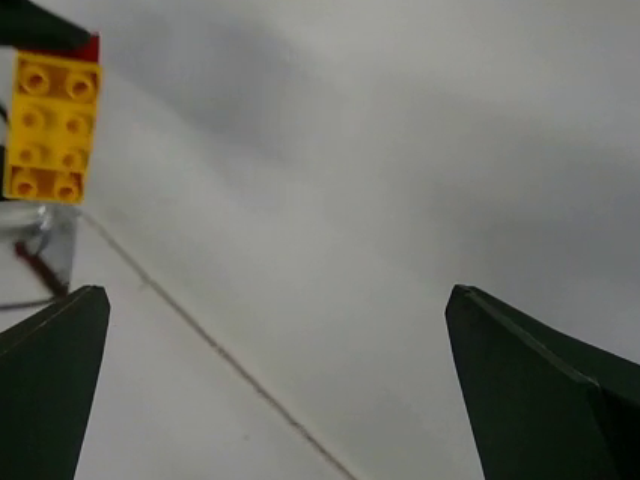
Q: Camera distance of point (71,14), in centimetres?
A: 55.0
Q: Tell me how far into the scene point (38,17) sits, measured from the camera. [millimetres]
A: 228
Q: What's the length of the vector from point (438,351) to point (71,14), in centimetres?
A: 46.6
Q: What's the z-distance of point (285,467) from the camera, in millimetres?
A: 442
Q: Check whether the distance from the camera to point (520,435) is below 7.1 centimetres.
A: no
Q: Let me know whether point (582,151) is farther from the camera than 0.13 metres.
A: yes
